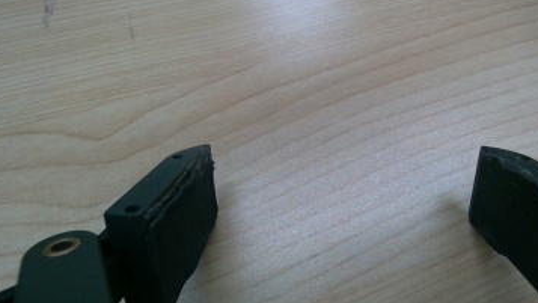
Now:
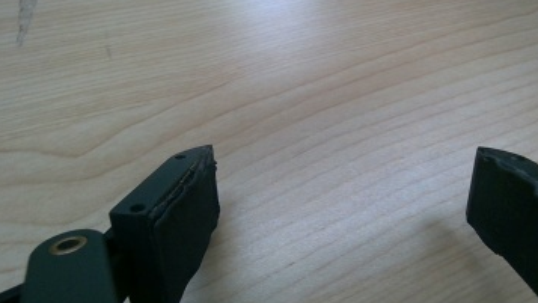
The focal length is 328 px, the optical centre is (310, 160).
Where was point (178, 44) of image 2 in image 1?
[201, 25]
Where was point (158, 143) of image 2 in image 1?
[181, 128]
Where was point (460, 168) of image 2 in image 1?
hidden
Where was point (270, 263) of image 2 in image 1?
[293, 254]
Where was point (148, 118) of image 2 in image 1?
[171, 101]
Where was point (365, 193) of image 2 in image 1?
[393, 185]
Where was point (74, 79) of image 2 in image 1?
[98, 60]
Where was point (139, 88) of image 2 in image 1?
[162, 70]
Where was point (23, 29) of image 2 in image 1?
[49, 10]
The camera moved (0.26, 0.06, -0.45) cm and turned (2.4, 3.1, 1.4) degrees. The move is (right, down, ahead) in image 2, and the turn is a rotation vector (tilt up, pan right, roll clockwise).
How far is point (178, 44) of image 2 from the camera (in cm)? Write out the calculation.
In image 1: (201, 25)
Lens distortion: small
Corrected for the turn = (201, 25) rotated by (-2.4, -3.1, -1.4) degrees = (180, 41)
Shift in y = 41 - 44 = -3 px, too small to triangulate
Estimated depth ~ 14.1 cm
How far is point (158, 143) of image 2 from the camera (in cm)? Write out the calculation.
In image 1: (181, 128)
Lens distortion: small
Corrected for the turn = (181, 128) rotated by (-2.4, -3.1, -1.4) degrees = (160, 145)
Shift in x = 160 - 158 = 2 px, too small to triangulate
Estimated depth ~ 11.7 cm
